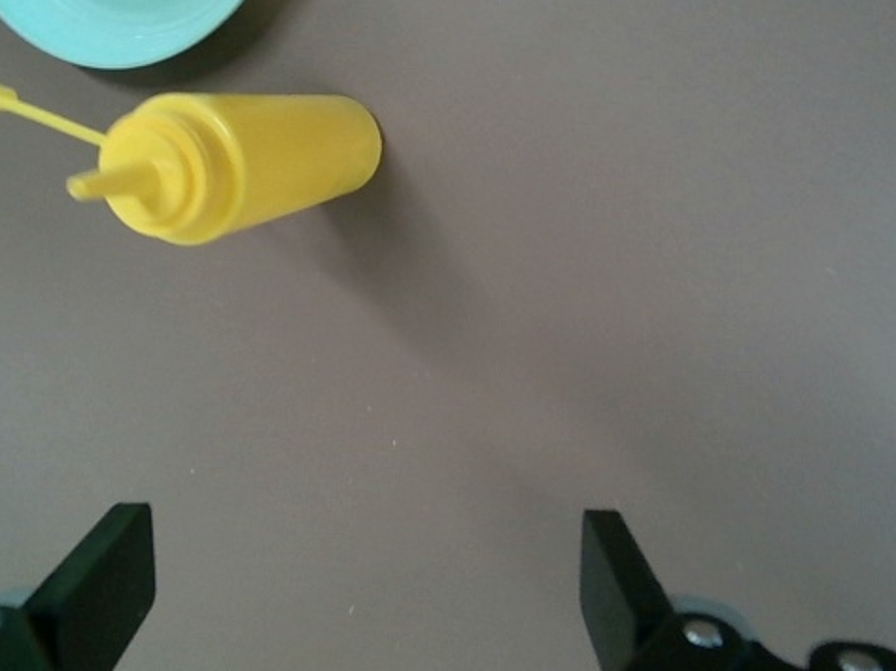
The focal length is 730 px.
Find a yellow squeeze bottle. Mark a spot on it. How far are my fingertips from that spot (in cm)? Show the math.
Where the fingertips would meet: pixel (374, 524), depth ≈ 16.4 cm
Yellow squeeze bottle: pixel (197, 169), depth ≈ 21.5 cm
Ahead = object depth - fingertip depth = 21.5 - 16.4 = 5.1 cm
Right of the fingertips ≈ -5.5 cm
Down from the fingertips ≈ -8.6 cm
Distance = √(ahead² + right² + down²) = √(5.1² + (-5.5)² + (-8.6)²) = 11.4 cm
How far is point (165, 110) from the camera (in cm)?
22.1
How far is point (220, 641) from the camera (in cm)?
44.5
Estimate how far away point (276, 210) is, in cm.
26.0
